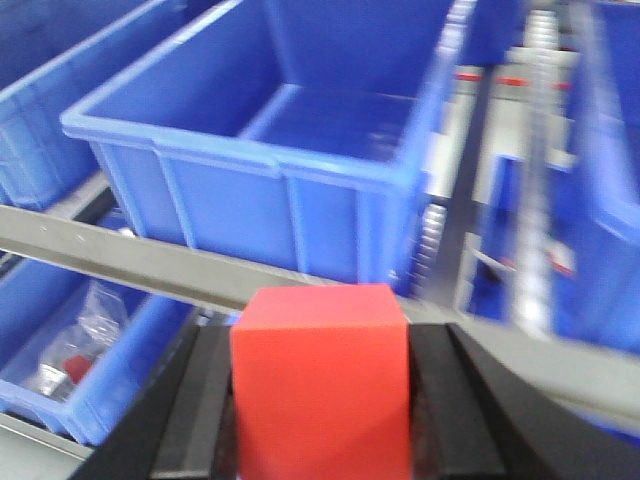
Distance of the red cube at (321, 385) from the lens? About 9.6 cm.
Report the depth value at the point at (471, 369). I'd estimate 9.1 cm.
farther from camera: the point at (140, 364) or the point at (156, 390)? Probably the point at (140, 364).
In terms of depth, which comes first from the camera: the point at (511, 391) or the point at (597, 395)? The nearer one is the point at (511, 391).
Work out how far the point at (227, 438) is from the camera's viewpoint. Close to 8.8 cm.
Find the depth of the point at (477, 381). About 8.7 cm from the camera.
